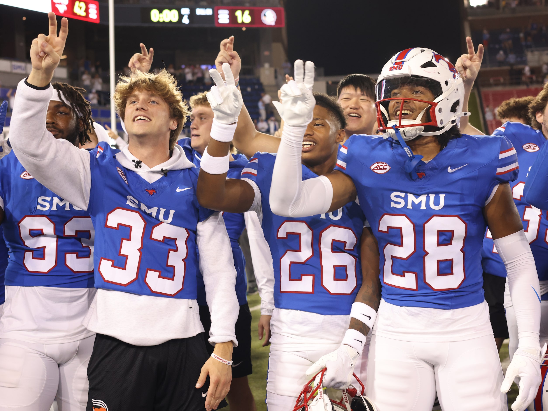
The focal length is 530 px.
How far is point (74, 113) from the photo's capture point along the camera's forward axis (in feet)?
9.60

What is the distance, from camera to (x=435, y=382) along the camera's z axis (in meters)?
2.20

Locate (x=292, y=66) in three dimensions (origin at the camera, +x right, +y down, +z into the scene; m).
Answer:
(0.85, -6.52, 25.04)

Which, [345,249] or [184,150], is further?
[184,150]

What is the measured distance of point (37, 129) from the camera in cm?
213

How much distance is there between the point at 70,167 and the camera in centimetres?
231

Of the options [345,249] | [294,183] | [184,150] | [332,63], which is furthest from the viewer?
[332,63]

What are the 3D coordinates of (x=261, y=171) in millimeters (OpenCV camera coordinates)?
(-62, -169, 2645)

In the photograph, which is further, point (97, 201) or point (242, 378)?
point (242, 378)

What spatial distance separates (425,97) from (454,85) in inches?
6.6

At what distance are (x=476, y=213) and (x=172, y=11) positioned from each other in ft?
62.3

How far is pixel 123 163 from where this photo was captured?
2492 millimetres

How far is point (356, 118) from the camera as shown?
11.8 ft

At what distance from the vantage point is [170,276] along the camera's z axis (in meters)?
2.36

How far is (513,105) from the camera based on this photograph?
470 cm

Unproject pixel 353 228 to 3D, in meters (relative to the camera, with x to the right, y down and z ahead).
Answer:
(0.38, 0.11, 2.54)

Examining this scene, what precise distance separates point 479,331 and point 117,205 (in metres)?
1.64

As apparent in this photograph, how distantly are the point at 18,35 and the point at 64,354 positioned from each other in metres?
20.4

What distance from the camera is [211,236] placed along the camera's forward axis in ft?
8.09

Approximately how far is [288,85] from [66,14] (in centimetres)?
1214

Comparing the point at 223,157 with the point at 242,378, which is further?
the point at 242,378

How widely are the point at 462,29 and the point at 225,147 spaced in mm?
25072

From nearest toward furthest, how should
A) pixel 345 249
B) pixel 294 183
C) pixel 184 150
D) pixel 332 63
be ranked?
pixel 294 183, pixel 345 249, pixel 184 150, pixel 332 63
